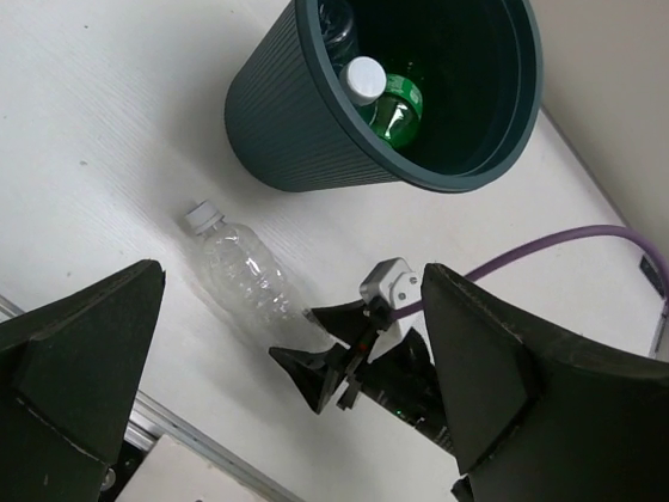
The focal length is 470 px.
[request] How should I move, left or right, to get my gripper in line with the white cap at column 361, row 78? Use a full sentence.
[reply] The side of the gripper that the white cap at column 361, row 78 is on is the right.
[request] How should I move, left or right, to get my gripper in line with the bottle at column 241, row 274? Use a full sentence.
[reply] The side of the gripper that the bottle at column 241, row 274 is on is the left.
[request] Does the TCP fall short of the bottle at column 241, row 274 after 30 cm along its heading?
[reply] No
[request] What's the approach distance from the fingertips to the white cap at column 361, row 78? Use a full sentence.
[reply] Counting only the direction the gripper points, the white cap at column 361, row 78 is ahead of the jaw tips by 0.199 m.
